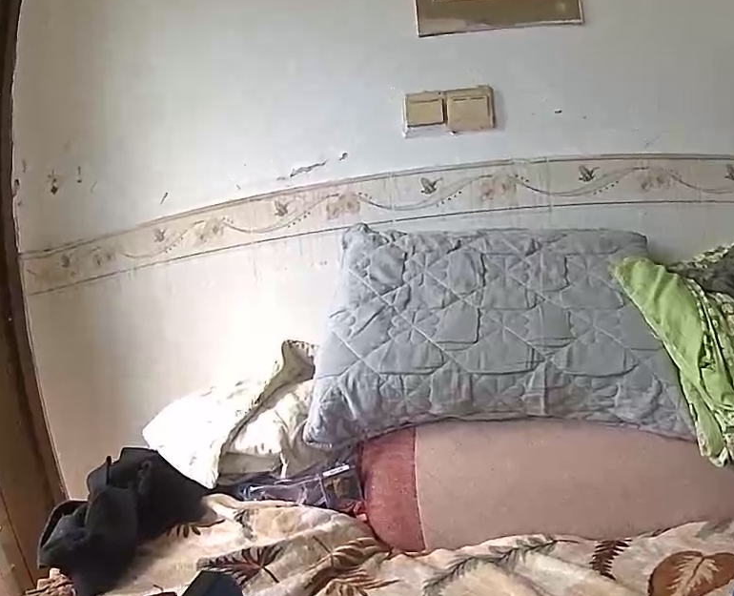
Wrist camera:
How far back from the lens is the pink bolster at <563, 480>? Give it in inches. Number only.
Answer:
31.2
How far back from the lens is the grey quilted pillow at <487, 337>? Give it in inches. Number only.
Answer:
33.9
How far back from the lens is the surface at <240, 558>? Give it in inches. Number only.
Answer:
31.3
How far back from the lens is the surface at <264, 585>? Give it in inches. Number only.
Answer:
28.1
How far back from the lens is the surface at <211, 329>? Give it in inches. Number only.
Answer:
49.2
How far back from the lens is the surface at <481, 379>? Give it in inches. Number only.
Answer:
32.7
